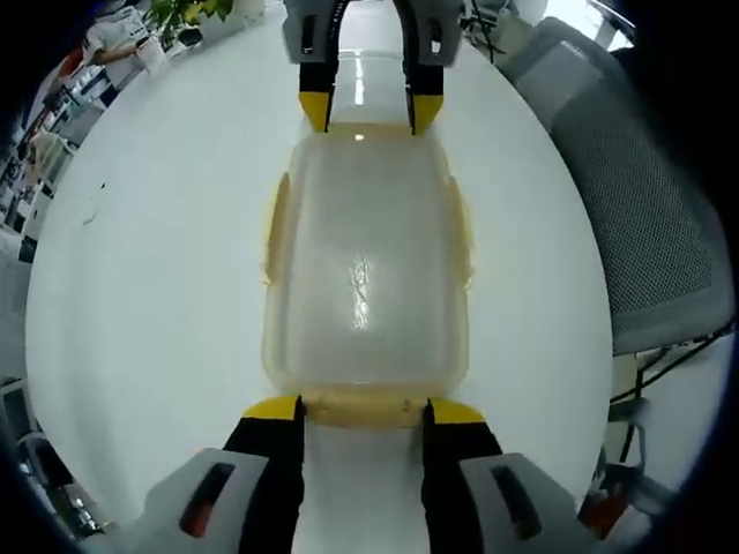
> What's the spatial distance between point x=445, y=369 and point x=525, y=152, in metres? Roughly is fine. Tell me briefly.
Close to 0.21 meters.
> Point x=352, y=263 is less than 0.1 meters from camera, true?
No
> For this image, is point x=200, y=293 less than 0.06 meters away from the camera?
No
> the camera and point x=382, y=353 less than 0.06 meters apart?
No
> camera to point x=525, y=152 distance pls
In metres, please. Roughly is fine. Tell me briefly.
About 0.17 meters from the camera.
> Where along the depth axis is point x=282, y=182, counting from the camera, in metres? Roughly is fine. Tell me briefly.
Close to 0.16 meters.
> is point x=445, y=369 closer than 0.2 meters to the camera
Yes
> What depth does the camera see point x=484, y=281 at, in metres? Roughly is fine. Tell me briefly.
That's 0.14 meters.
